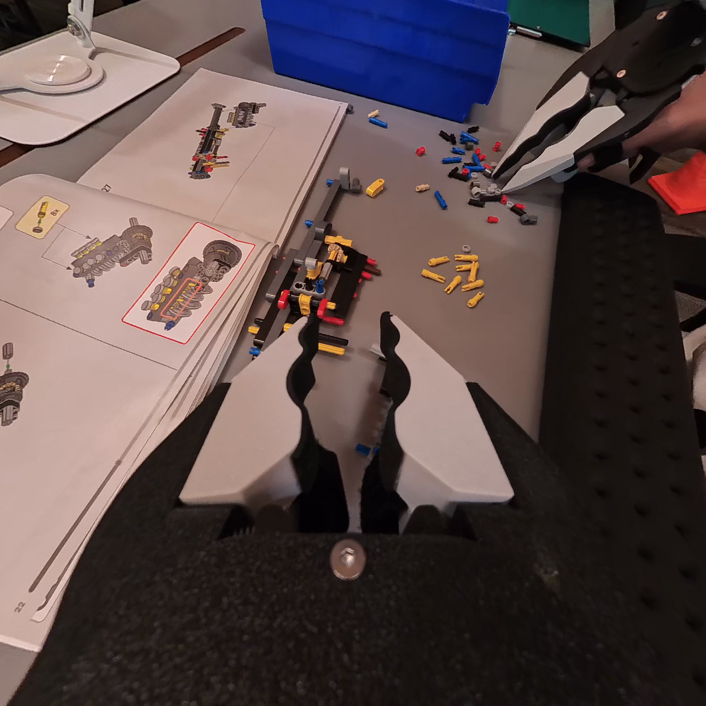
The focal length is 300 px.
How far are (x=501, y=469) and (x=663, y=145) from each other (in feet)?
1.348

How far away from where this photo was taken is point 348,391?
0.205 metres

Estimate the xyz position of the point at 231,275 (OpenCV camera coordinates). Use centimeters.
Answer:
(-9.3, -6.0, 22.7)

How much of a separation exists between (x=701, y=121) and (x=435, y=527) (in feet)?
1.420

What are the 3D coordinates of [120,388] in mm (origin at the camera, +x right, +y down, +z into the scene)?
(-145, 22, 185)

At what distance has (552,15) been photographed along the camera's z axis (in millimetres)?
622

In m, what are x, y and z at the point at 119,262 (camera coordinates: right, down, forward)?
(-0.172, -0.066, 0.218)

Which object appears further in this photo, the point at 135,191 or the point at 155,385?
the point at 135,191

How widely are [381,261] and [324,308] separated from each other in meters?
0.092

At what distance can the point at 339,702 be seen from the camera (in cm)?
3.7

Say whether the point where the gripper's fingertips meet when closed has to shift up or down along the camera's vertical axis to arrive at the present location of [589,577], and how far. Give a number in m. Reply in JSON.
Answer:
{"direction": "down", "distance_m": 0.053}

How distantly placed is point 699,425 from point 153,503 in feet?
1.079

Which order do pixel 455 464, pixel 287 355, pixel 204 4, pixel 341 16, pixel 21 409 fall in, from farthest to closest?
pixel 204 4, pixel 341 16, pixel 21 409, pixel 287 355, pixel 455 464

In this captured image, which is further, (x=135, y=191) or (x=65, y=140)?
(x=65, y=140)

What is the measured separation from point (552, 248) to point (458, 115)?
0.229 metres

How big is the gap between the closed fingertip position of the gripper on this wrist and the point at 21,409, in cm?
20.2

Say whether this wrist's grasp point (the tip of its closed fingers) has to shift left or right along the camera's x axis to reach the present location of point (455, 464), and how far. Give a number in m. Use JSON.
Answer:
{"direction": "right", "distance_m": 0.024}

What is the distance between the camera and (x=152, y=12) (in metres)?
0.446

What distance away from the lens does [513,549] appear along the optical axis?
0.179 feet

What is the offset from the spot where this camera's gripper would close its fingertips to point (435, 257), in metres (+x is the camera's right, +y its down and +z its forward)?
(0.076, -0.073, 0.120)

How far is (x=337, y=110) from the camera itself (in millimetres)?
365

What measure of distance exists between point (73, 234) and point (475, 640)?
311mm

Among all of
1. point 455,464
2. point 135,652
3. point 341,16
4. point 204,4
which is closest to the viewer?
point 135,652

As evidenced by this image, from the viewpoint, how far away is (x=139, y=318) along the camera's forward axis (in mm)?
206

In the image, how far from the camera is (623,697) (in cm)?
3.7

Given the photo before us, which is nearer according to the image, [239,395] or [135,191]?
[239,395]

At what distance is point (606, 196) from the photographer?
31.2 centimetres
